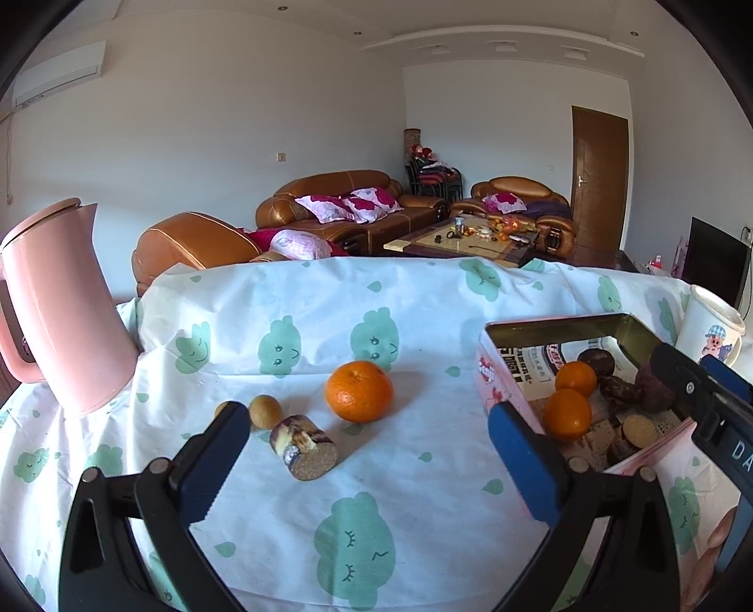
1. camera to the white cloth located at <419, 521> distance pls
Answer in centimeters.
about 13.1cm
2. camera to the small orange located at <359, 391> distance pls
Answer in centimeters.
about 18.8cm
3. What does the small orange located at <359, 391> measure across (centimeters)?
about 4.6cm
